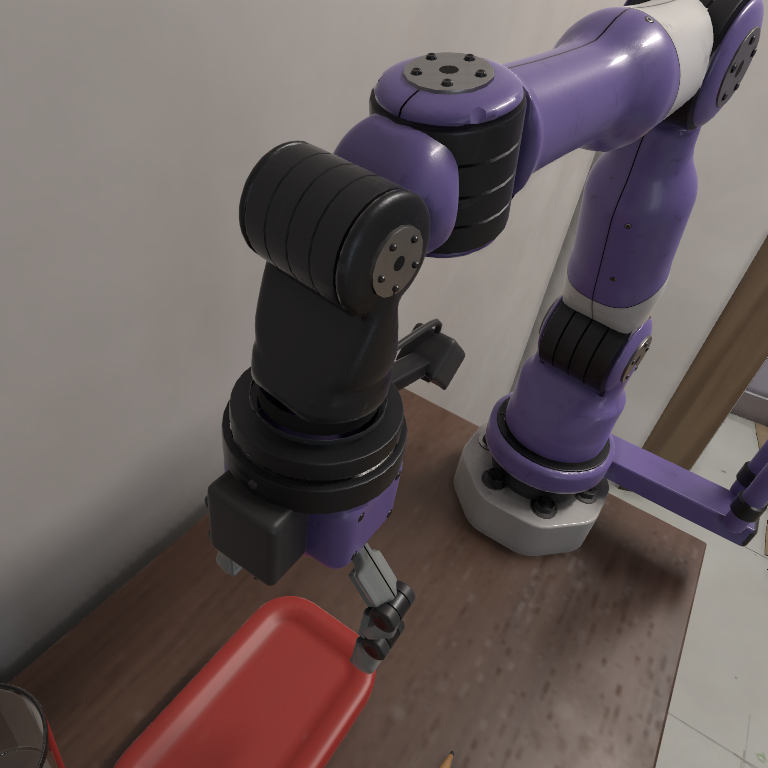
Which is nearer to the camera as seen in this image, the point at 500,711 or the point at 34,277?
the point at 34,277

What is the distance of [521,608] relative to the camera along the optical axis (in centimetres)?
52.8

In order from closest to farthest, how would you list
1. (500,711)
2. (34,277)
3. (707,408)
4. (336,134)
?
(34,277), (500,711), (336,134), (707,408)

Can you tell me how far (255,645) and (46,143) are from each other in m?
0.33

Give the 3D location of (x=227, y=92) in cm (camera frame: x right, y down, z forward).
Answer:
(-9.9, -18.4, 37.5)

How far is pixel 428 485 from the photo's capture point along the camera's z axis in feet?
2.05

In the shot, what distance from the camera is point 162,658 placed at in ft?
1.48

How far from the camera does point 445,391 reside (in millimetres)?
1165

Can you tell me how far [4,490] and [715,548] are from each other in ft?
5.84

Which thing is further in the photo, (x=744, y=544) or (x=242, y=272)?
(x=744, y=544)

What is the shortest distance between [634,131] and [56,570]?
1.517 feet

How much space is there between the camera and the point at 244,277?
1.548 feet

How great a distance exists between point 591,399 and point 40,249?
0.41 metres

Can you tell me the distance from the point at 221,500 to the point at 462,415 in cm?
121.6

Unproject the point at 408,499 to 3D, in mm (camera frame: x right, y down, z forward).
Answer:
(25, 118, 605)

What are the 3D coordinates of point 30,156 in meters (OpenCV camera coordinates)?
(-0.172, -0.111, 0.289)

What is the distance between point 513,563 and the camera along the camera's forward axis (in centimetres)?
56.3

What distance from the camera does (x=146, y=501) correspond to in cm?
49.2

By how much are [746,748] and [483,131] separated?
1552mm

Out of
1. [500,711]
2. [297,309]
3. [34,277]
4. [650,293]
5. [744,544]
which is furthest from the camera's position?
[744,544]

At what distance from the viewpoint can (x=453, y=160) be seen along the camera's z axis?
0.17 metres

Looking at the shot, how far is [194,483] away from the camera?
0.54 m
